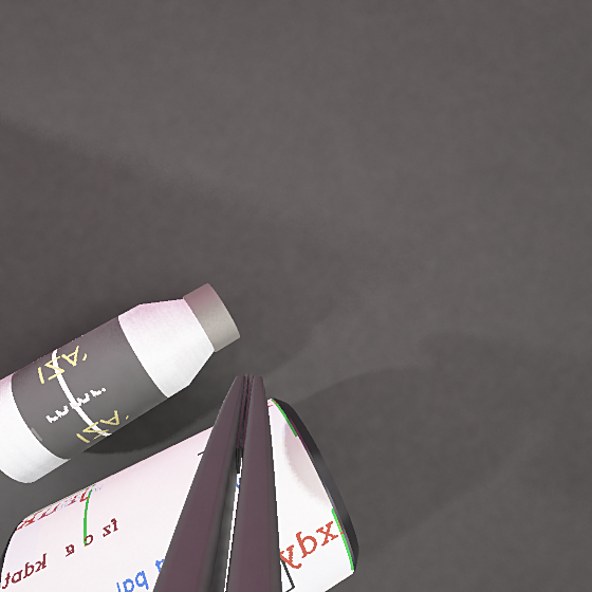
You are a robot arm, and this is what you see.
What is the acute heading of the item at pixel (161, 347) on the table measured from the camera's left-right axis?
32 deg
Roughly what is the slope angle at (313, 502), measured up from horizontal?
7 deg
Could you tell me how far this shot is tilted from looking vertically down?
16 deg
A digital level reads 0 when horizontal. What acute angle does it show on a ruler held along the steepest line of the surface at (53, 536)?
57 deg
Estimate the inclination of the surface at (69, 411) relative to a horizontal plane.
14 deg
